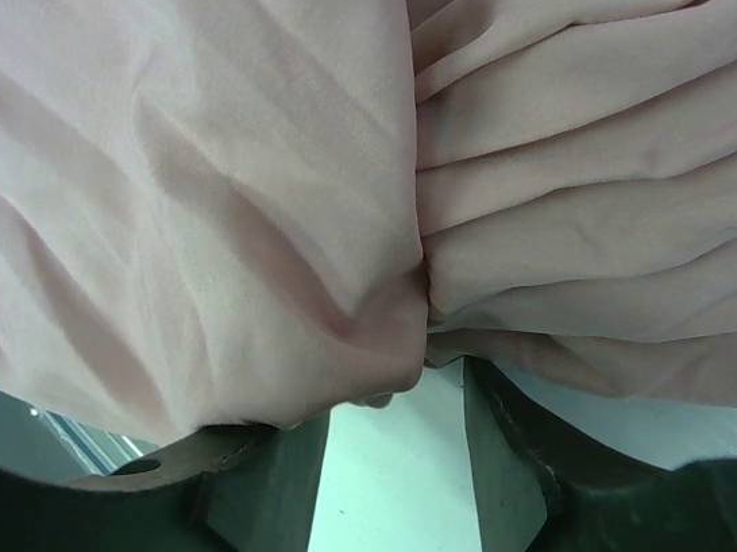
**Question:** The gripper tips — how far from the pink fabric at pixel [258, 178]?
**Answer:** 73 mm

